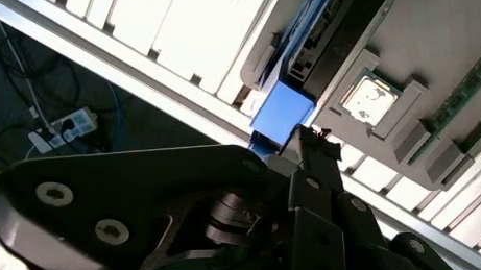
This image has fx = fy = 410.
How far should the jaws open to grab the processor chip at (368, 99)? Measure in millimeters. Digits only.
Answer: 33
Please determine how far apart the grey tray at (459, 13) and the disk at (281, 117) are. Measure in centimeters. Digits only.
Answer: 19.6
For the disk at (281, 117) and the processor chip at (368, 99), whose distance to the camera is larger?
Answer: processor chip
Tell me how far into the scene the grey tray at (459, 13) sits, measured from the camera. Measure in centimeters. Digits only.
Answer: 29.7
